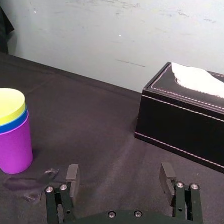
The blue cup at 1,127 to pixel 111,115, how far?
A: 38.1 cm B: 21.4 cm
-> B
how much behind the purple cup at 7,150 is pixel 195,143
A: 5.7 cm B: 10.1 cm
-> A
Which of the black tissue box at 205,126 or the blue cup at 1,127 is the shorter distance from the camera?
A: the black tissue box B: the blue cup
-> B
I wonder if pixel 111,115 is further away from the camera than pixel 72,159.
A: No B: Yes
-> B
Determine whether pixel 180,134 is positioned at a distance of less than 10 cm from the camera.
A: No B: Yes
-> A
Quick one: depth of pixel 154,59?
A: 37.3 cm B: 122.7 cm C: 222.6 cm D: 67.6 cm
-> D
What's the z-distance of pixel 187,159 from the camera?
A: 60.2 cm B: 30.8 cm C: 15.7 cm D: 117.8 cm
-> B
